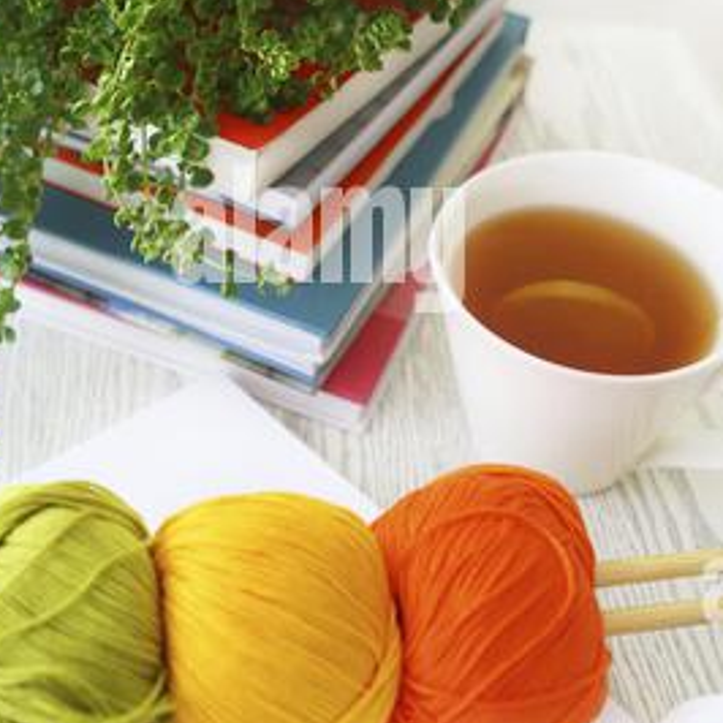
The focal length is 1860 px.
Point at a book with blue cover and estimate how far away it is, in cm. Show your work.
Position in the image: (256, 308)
Endpoints: (39, 270), (523, 42)
Span in pixels = sqrt((523 - 39)^2 + (270 - 42)^2) = 535 px
Real span: about 19.4 cm
Distance from the camera = focal length * real span / span in pixels = 1860 * 19.4 / 535 = 67.4 cm
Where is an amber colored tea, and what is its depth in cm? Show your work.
Position in the image: (588, 292)
Endpoints: (466, 254), (716, 330)
Span in pixels = sqrt((716 - 466)^2 + (330 - 254)^2) = 261 px
Real span: about 9.2 cm
Distance from the camera = focal length * real span / span in pixels = 1860 * 9.2 / 261 = 65.6 cm
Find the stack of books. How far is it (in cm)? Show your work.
Position in the image: (297, 226)
Endpoints: (101, 341), (525, 74)
Span in pixels = sqrt((525 - 101)^2 + (341 - 74)^2) = 501 px
Real span: about 18.3 cm
Distance from the camera = focal length * real span / span in pixels = 1860 * 18.3 / 501 = 67.9 cm
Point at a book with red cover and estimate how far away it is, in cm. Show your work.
Position in the image: (330, 118)
Endpoints: (216, 188), (504, 4)
Span in pixels = sqrt((504 - 216)^2 + (188 - 4)^2) = 342 px
Real span: about 11.8 cm
Distance from the camera = focal length * real span / span in pixels = 1860 * 11.8 / 342 = 64.2 cm
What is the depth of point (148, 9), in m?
0.578
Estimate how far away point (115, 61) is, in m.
0.600
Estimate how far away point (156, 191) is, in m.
0.608
